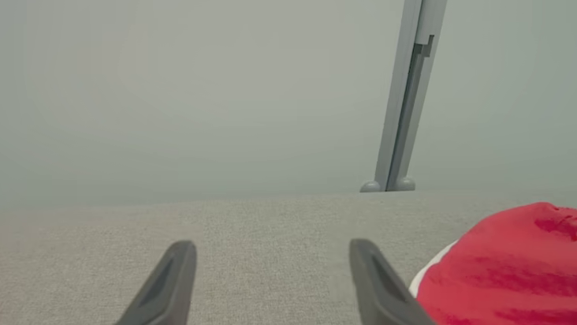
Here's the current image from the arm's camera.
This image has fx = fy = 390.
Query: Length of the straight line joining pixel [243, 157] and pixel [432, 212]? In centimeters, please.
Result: About 38.9 cm.
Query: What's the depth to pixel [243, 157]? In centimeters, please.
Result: About 71.3 cm.
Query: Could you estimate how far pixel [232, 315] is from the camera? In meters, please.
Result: About 0.254 m.
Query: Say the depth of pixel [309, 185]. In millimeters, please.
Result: About 755 mm.
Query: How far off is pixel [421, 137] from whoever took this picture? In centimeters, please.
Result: About 77.6 cm.
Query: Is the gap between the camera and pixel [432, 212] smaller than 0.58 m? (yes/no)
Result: Yes.
